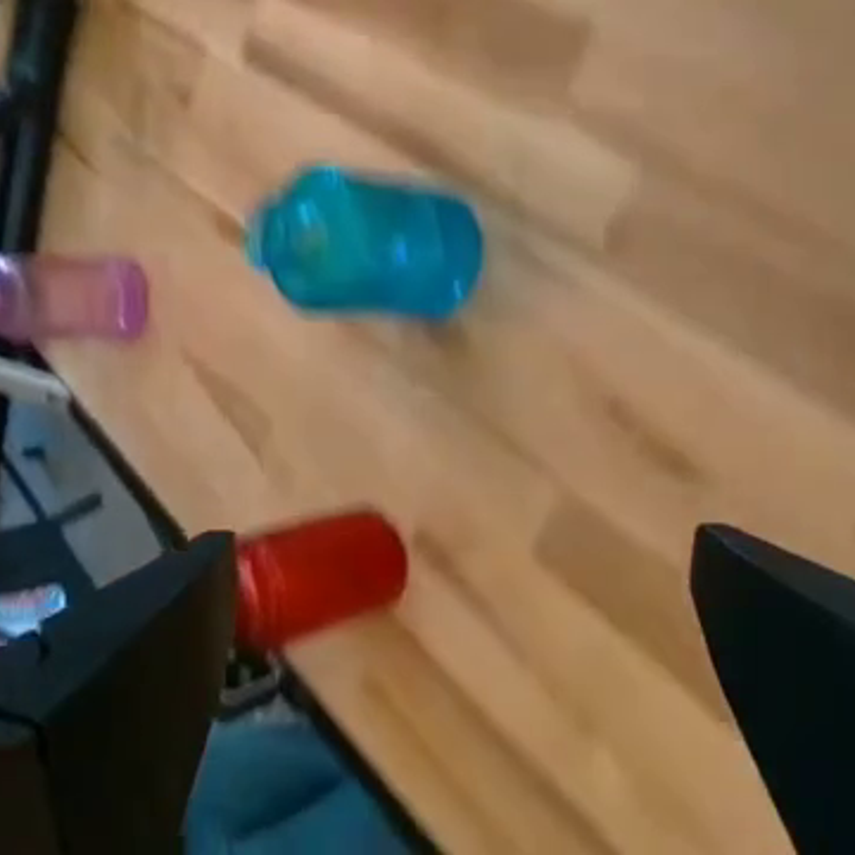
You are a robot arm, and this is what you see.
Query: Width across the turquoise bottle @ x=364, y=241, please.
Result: Roughly 5.9 cm
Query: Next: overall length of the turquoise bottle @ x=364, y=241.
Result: Roughly 10.9 cm
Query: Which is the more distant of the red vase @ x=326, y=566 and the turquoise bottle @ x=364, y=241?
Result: The red vase
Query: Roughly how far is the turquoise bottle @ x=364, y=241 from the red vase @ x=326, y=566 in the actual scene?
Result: Roughly 16.5 cm
